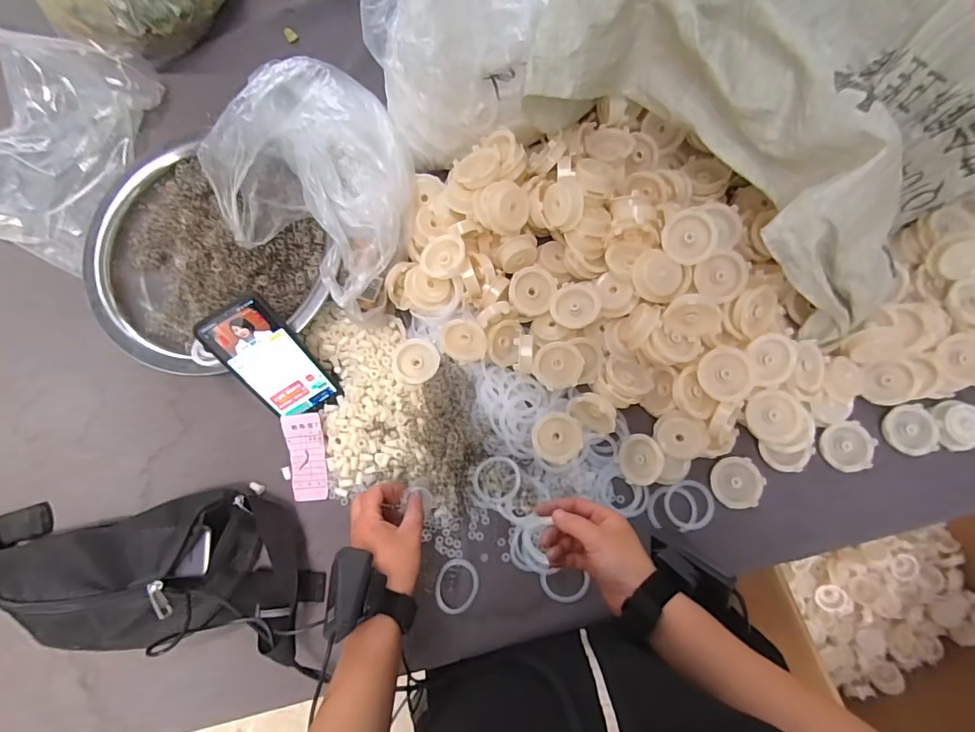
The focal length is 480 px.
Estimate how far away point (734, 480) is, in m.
0.522
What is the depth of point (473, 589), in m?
0.526
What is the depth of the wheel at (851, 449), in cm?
52.6
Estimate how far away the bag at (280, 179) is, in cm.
54.6
